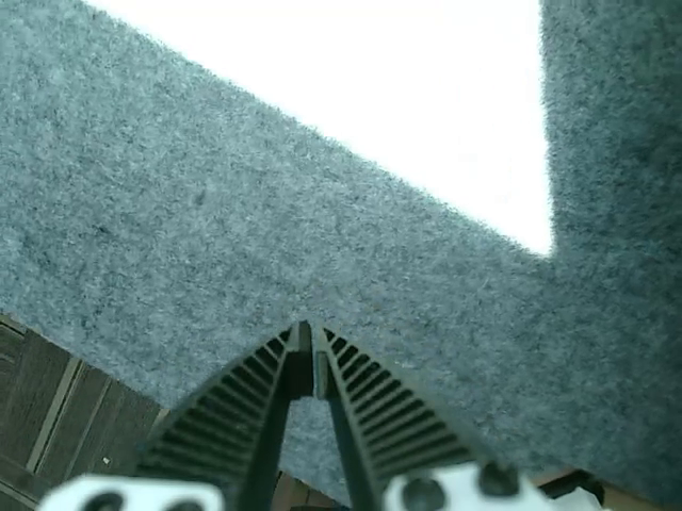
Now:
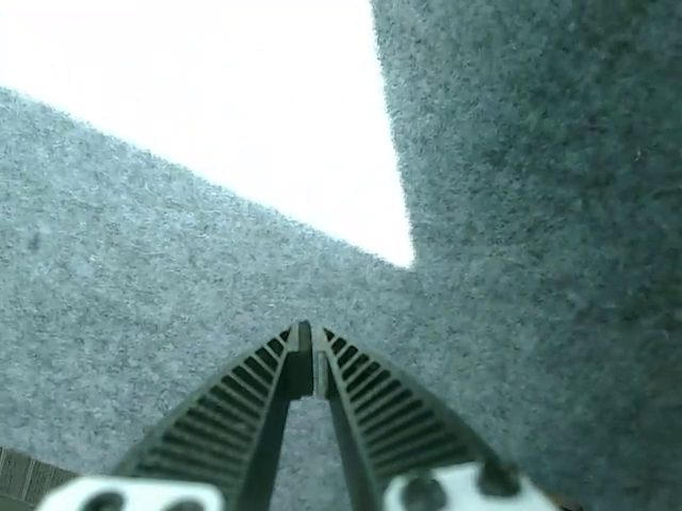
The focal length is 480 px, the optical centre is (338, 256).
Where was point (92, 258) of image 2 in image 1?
[248, 217]
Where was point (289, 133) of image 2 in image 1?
[447, 116]
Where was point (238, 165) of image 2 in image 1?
[395, 142]
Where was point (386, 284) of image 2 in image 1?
[520, 267]
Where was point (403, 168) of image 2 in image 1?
[551, 157]
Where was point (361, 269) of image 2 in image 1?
[498, 251]
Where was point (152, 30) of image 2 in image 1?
[340, 17]
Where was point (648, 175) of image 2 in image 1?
out of view
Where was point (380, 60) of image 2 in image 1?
[543, 55]
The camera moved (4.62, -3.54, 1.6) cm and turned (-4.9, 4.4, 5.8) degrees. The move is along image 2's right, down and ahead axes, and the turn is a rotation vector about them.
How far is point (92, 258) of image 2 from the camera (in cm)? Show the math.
Match in image 1: (248, 217)
Lens distortion: small
Without the rotation = (248, 217) rotated by (4.9, -4.4, -5.8) degrees = (202, 186)
Parallax in x = 202 - 92 = 110 px
Pixels from centre = 202 - 338 = -136 px
Depth = (focal length · move right - pixels from centre · move ahead) / parallax = (480 · 4.62 - (-136) · 1.6) / 110 = (2217.6 - (-217.6)) / 110 = 2435.2 / 110 = 22.1 cm
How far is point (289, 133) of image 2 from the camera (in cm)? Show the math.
Match in image 1: (447, 116)
Lens distortion: small
Without the rotation = (447, 116) rotated by (4.9, -4.4, -5.8) degrees = (395, 64)
Parallax in x = 395 - 289 = 106 px
Pixels from centre = 395 - 338 = 57 px
Depth = (focal length · move right - pixels from centre · move ahead) / parallax = (480 · 4.62 - 57 · 1.6) / 106 = (2217.6 - 91.2) / 106 = 2126.4 / 106 = 20.1 cm
